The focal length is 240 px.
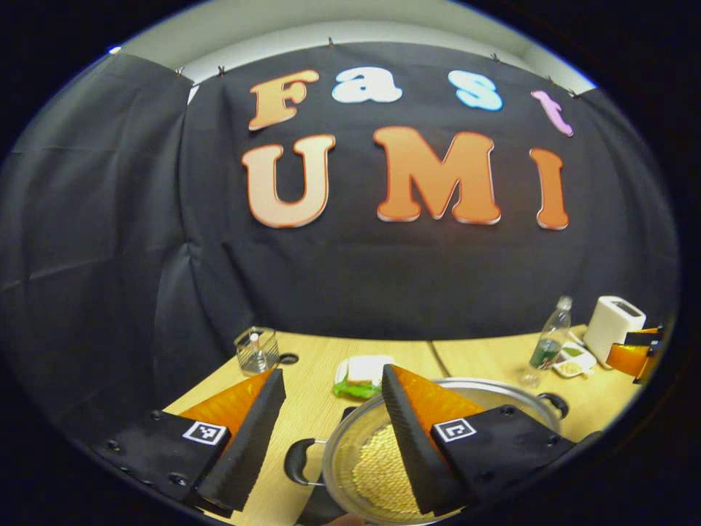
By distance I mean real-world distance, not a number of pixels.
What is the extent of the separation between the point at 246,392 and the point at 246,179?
0.824 meters

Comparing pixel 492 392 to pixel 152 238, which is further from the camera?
pixel 152 238

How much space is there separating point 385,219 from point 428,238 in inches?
5.47

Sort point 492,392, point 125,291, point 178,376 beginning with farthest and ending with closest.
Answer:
point 178,376 > point 125,291 > point 492,392

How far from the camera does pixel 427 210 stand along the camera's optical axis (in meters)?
0.641

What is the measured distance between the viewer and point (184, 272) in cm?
70.8

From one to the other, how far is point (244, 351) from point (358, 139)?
743 millimetres

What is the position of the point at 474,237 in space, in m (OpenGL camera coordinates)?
(0.371, 0.085, -0.625)

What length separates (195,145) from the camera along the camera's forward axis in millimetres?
684

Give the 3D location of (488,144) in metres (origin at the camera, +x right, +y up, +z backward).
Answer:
(0.464, 0.436, -0.571)

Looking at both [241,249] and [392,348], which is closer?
[392,348]

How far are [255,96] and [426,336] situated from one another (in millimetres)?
1227

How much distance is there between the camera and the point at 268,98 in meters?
0.666

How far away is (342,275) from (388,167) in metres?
0.402

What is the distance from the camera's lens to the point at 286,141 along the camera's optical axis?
687 millimetres

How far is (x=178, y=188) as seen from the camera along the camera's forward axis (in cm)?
69.6

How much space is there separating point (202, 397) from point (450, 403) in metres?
0.498

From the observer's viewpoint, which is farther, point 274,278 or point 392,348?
point 274,278

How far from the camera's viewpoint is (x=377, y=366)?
46.0cm

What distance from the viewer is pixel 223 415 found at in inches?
2.68

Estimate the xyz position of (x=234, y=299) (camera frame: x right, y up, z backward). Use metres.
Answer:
(-0.448, -0.164, -0.818)

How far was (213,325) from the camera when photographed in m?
0.774

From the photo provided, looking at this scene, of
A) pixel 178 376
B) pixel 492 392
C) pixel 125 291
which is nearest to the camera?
pixel 492 392
